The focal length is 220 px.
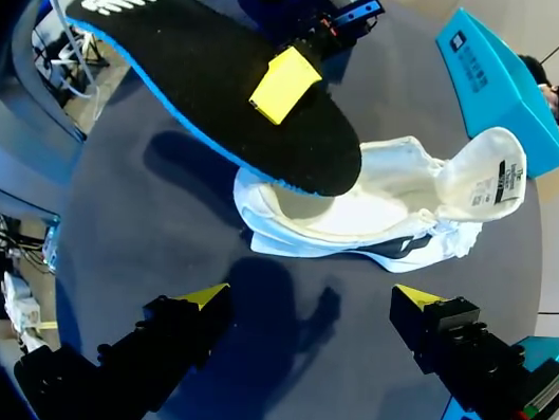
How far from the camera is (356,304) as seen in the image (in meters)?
0.216

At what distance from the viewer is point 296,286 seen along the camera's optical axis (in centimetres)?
22.0

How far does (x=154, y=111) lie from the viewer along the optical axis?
0.854 ft

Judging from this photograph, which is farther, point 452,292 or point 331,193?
point 452,292

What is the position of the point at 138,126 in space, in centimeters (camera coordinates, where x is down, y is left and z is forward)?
(-11.4, 20.4, 25.4)

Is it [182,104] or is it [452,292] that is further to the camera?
[452,292]

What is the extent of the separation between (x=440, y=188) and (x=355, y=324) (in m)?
0.166

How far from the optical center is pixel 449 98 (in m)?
0.301

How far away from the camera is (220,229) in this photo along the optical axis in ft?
0.753

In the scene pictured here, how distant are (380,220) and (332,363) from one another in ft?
0.553

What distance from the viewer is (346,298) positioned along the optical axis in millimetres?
218

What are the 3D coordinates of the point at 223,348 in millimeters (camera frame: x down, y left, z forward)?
(147, 65, 201)

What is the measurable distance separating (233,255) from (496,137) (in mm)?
257

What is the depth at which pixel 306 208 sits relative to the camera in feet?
0.641

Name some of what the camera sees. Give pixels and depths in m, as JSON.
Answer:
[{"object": "insole", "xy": [203, 64], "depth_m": 0.082}, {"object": "shoe", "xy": [392, 201], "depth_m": 0.210}]

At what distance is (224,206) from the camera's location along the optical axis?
0.235 meters

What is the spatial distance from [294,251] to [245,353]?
0.126m

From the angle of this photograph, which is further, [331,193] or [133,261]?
[133,261]
